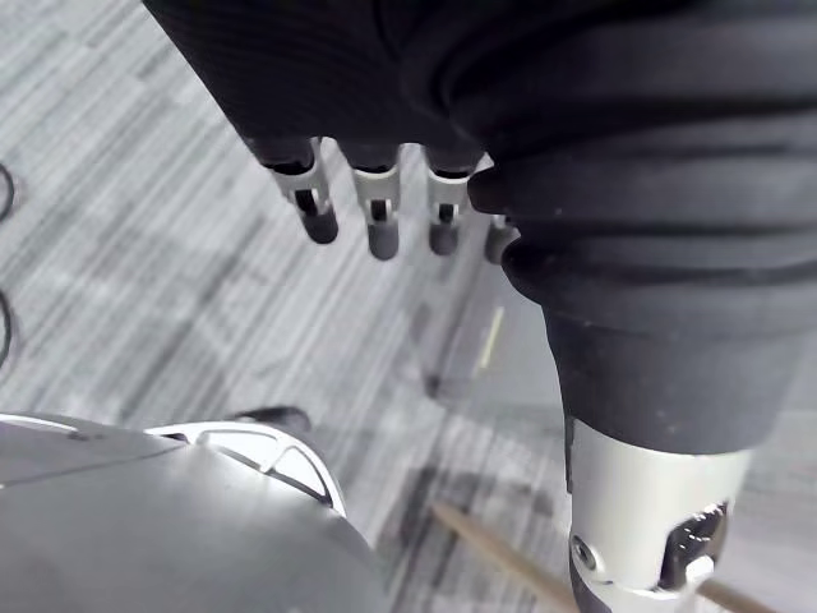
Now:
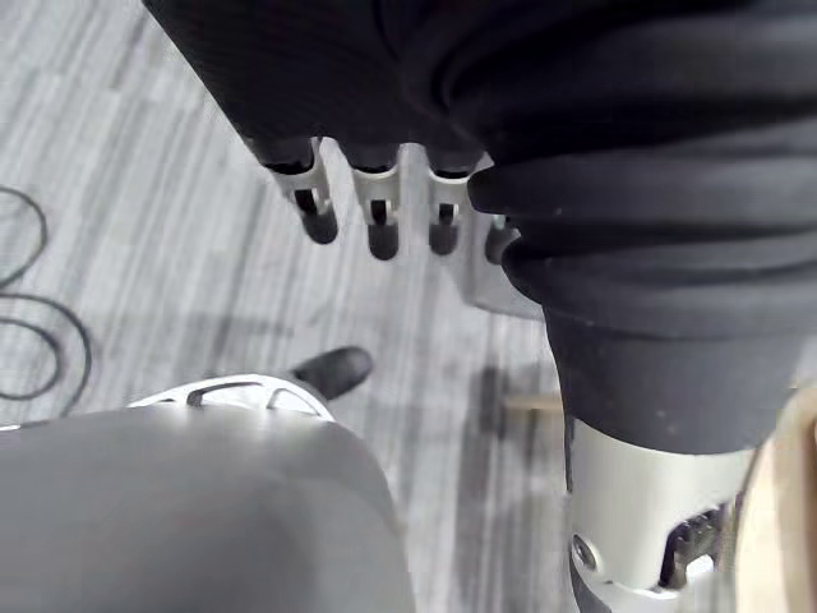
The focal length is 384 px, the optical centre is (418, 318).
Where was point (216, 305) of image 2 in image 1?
[166, 331]
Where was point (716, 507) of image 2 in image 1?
on the gripper
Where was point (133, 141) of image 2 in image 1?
[141, 136]
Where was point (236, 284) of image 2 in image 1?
[196, 313]
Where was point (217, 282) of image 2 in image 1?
[176, 307]
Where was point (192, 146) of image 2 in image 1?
[200, 160]
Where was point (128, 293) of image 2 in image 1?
[76, 292]
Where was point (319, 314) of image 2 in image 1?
[272, 368]
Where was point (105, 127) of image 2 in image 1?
[116, 113]
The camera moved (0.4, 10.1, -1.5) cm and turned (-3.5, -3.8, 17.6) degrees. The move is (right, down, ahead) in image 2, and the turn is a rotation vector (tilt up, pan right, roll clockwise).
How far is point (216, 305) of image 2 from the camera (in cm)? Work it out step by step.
In image 1: (166, 331)
Lens distortion: small
With the camera's turn undone = (166, 331) rotated by (3.5, 3.8, -17.6) degrees = (213, 376)
Shift in y = 376 − 305 = 71 px
Pixels from centre = 376 − 318 = 58 px
Depth = (focal length × move down − pixels from centre × move ahead) / shift = (384 × 10.1 − 58 × (-1.5)) / 71 = (3878.4 − (-87)) / 71 = 3965.4 / 71 = 55.9 cm
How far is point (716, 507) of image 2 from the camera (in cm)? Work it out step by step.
In image 1: it moves with the camera, so can't triangulate
Estimated depth ≈ 5.5 cm
